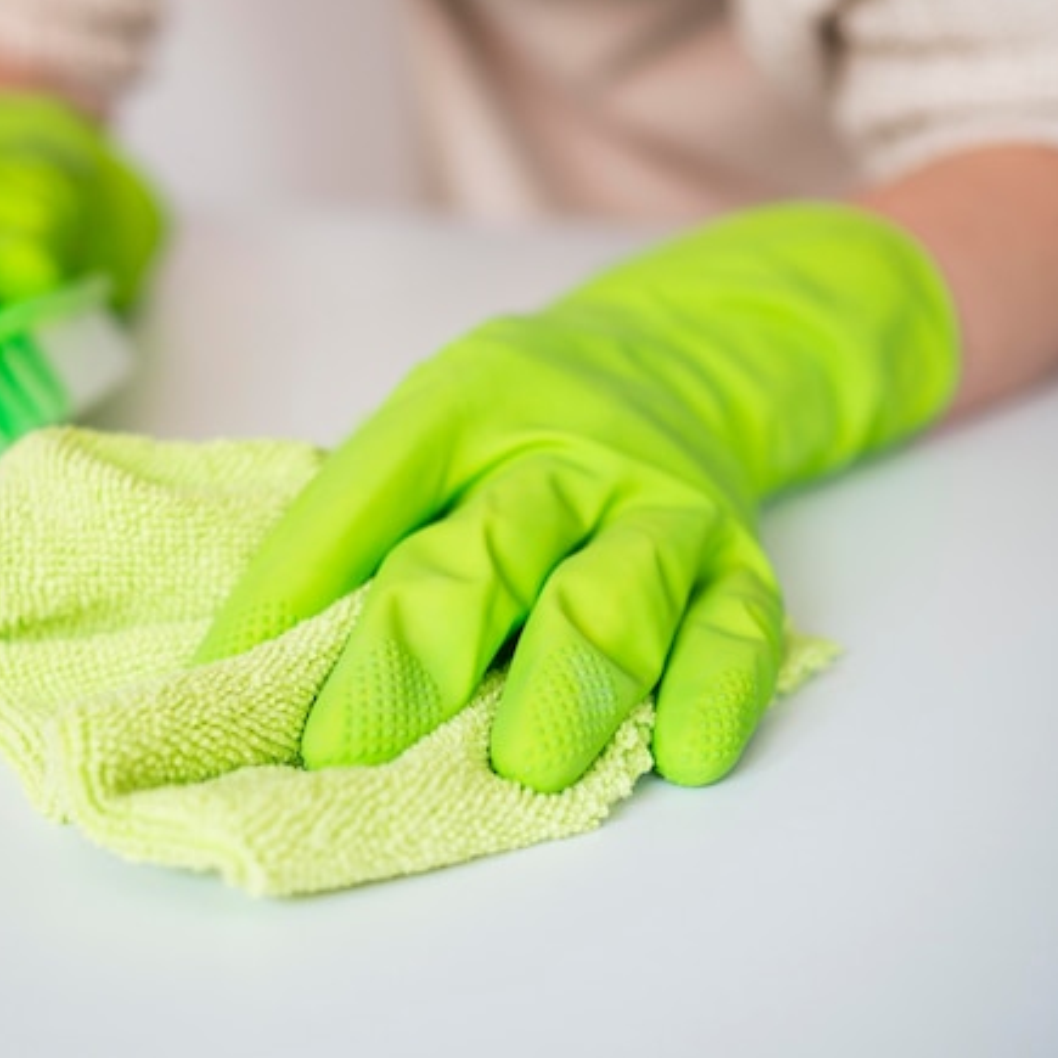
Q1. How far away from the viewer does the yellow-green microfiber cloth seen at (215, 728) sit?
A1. 27.1 in.

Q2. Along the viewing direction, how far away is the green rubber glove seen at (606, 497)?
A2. 30.8 in.

